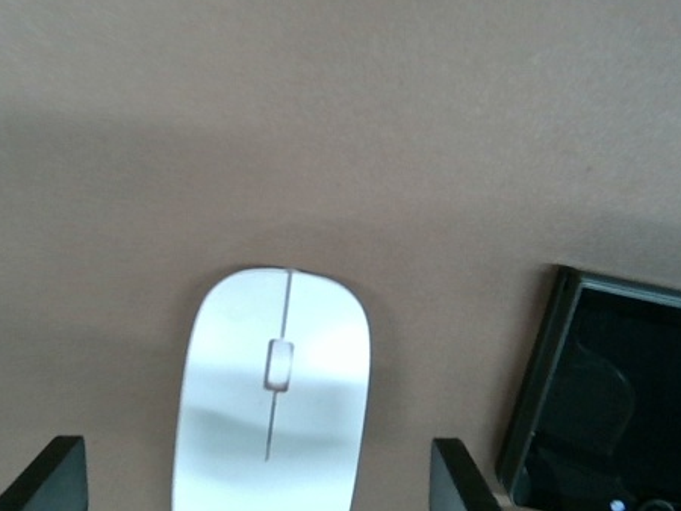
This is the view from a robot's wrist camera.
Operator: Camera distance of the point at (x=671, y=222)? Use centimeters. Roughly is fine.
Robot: roughly 19 centimeters
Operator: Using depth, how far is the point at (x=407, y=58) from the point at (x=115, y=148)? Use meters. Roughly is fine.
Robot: roughly 0.10 meters
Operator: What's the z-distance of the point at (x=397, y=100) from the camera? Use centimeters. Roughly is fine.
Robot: roughly 18 centimeters
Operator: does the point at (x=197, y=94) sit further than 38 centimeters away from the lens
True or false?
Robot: false
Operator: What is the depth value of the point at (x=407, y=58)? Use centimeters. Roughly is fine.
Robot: roughly 18 centimeters
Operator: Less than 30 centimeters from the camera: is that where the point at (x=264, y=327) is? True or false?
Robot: true
